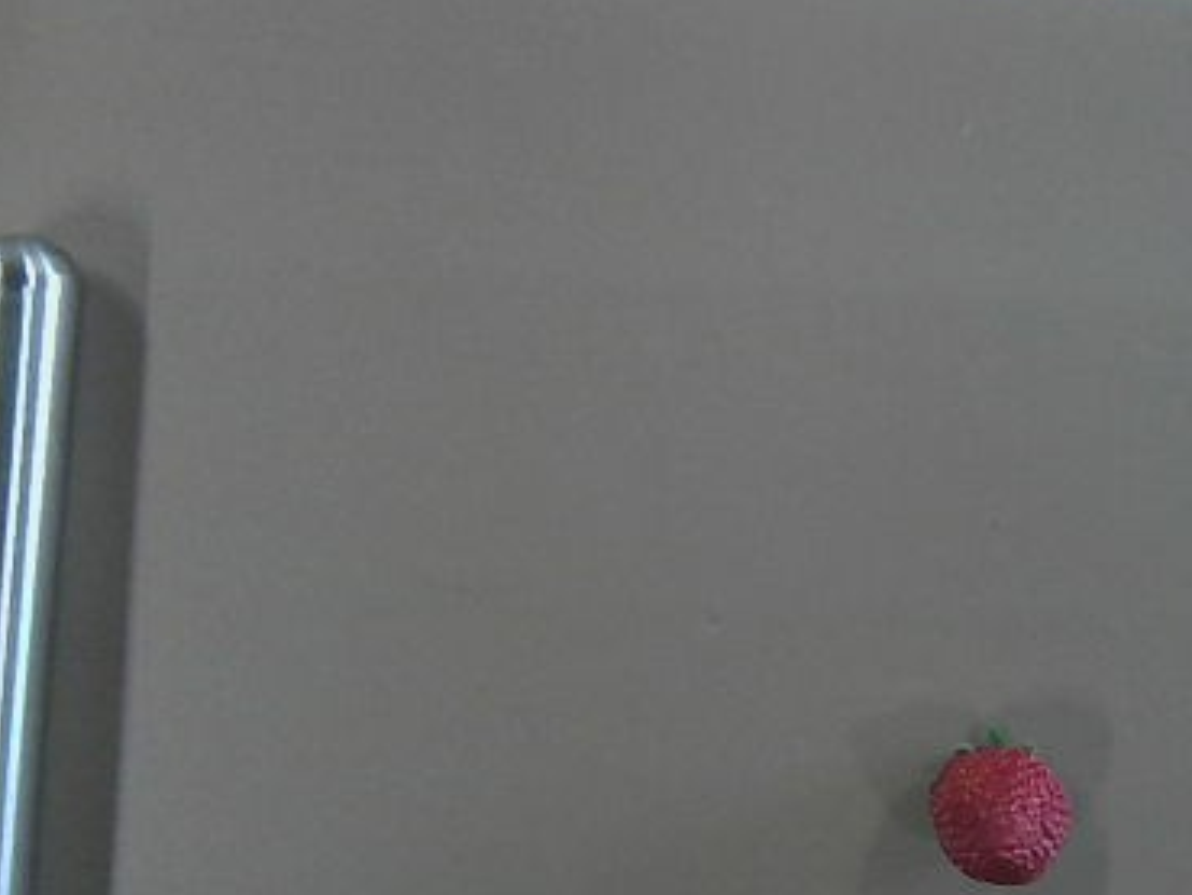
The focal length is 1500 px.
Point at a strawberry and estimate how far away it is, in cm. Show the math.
Pixel: (999, 806)
Endpoints: (942, 769), (1053, 858)
Span in pixels = √((1053 - 942)² + (858 - 769)²) = 142 px
True span ≈ 3.0 cm
Distance = focal length × true span / span in pixels = 1500 × 3.0 / 142 = 31.7 cm
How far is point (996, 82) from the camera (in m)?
0.345
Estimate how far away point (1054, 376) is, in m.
0.349
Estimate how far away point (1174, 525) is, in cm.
35.3
